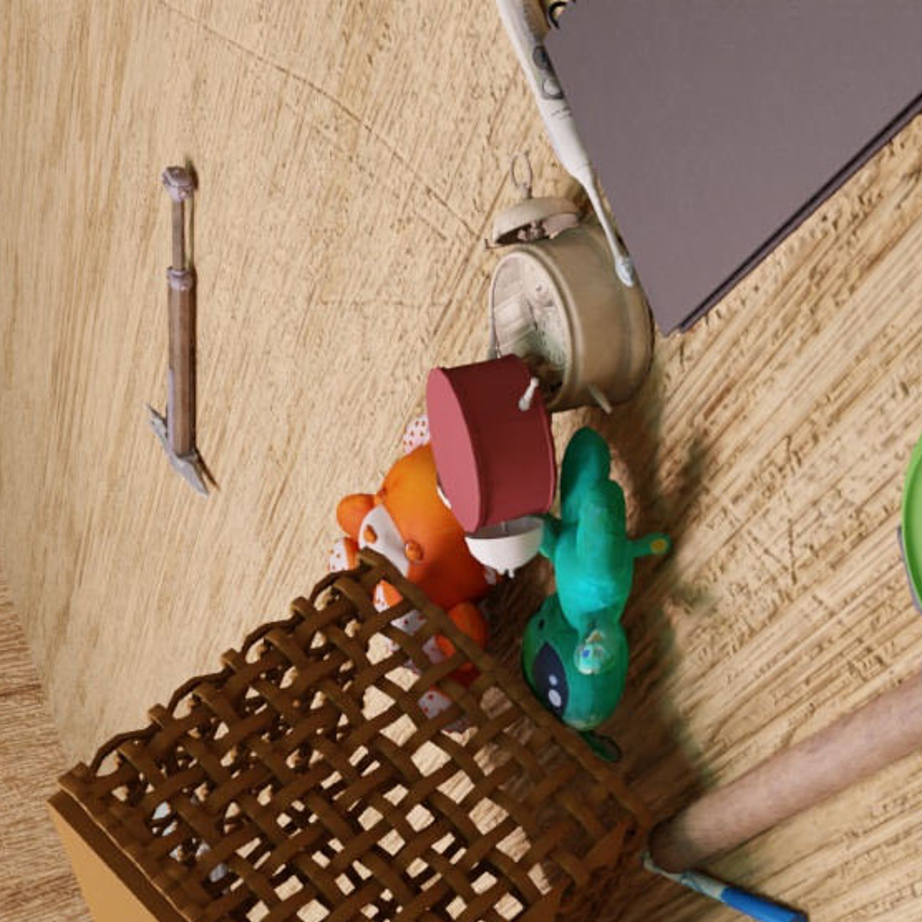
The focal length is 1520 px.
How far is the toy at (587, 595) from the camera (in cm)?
79.7
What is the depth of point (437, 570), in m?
0.897
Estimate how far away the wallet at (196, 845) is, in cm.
181.6
